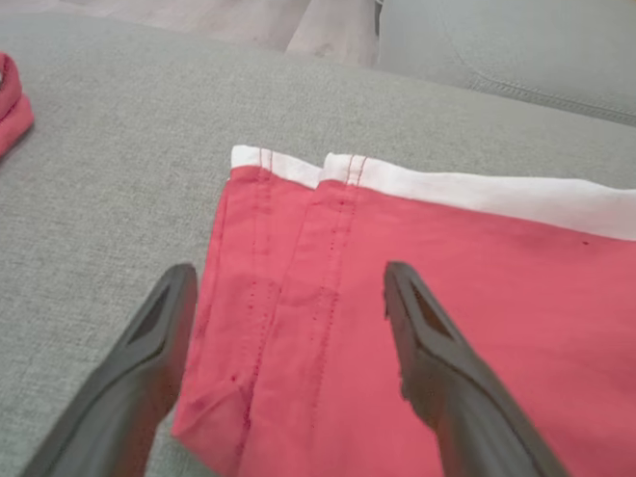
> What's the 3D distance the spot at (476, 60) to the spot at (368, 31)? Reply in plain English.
Measured point to point, the spot at (476, 60) and the spot at (368, 31) are 125.7 cm apart.
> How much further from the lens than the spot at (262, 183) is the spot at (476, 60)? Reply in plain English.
Along the optical axis, the spot at (476, 60) is offset behind the spot at (262, 183) by 37.7 cm.
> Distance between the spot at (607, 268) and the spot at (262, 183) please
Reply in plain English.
A straight line from the spot at (607, 268) to the spot at (262, 183) would be 13.7 cm long.
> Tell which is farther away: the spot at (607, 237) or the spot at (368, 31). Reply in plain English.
For the spot at (607, 237) versus the spot at (368, 31), the deeper object is the spot at (368, 31).
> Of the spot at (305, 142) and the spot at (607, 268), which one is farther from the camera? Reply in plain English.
Between the spot at (607, 268) and the spot at (305, 142), the greater distance from the camera belongs to the spot at (305, 142).
